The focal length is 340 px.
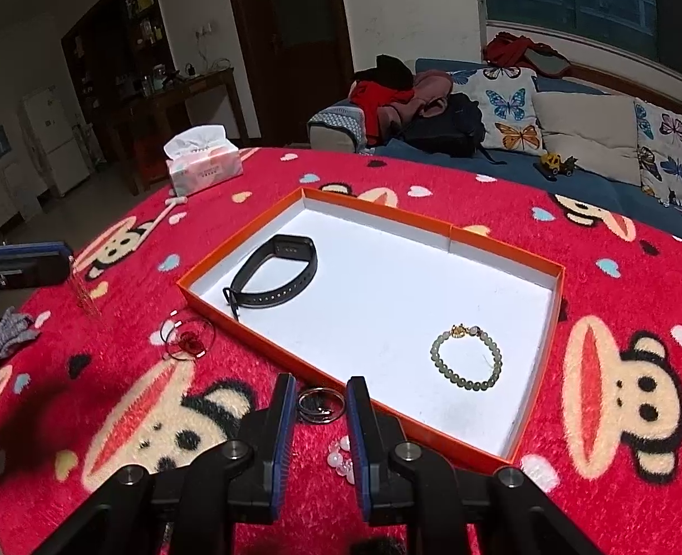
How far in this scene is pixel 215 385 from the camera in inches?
9.45

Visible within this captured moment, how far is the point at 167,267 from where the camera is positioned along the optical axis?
369mm

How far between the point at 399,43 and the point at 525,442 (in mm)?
2093

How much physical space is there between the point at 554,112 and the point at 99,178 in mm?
4453

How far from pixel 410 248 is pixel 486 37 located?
1.986 metres

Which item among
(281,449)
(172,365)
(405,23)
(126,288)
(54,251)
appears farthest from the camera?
(405,23)

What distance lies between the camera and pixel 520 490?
61mm

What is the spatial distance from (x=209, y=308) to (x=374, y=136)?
1.323m

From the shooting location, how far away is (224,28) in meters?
1.974

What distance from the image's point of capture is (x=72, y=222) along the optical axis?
2385mm

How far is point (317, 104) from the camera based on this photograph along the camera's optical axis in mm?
2338

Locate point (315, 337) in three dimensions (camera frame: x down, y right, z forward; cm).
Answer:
(4.7, -2.0, 26.8)

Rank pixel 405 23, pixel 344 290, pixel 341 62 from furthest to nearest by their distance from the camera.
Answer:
1. pixel 341 62
2. pixel 405 23
3. pixel 344 290

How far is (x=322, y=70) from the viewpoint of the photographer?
214.3 centimetres

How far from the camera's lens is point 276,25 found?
2047mm

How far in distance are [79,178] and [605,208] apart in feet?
16.306

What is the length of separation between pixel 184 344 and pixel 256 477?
22.5cm

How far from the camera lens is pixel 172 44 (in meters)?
2.204

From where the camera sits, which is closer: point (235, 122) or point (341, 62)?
point (341, 62)

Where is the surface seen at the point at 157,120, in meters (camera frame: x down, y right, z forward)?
(-1.055, -1.183, 1.844)

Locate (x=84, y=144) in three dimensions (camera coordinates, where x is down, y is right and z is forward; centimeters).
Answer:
(-179.3, -326.5, 326.8)

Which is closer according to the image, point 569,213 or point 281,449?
point 281,449

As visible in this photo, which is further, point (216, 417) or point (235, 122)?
point (235, 122)
